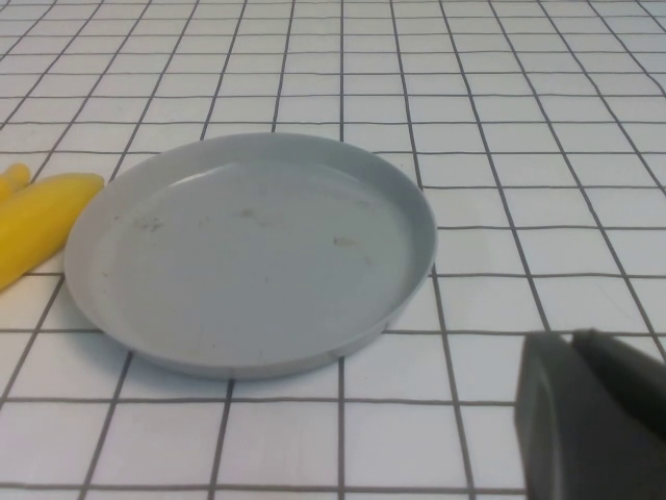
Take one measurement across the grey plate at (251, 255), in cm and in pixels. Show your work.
Real span ≈ 19.2 cm
Edge pixels: (65, 255), (433, 255)
Span in pixels = 433 - 65 = 368 px
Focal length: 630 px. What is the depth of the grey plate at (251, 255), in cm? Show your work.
Depth = focal length * real span / span in pixels = 630 * 19.2 / 368 = 32.9 cm
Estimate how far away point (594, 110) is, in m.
0.50
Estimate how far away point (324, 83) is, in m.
0.54
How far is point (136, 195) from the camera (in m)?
0.38
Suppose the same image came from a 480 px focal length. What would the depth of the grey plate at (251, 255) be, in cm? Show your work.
Depth = focal length * real span / span in pixels = 480 * 19.2 / 368 = 25.0 cm
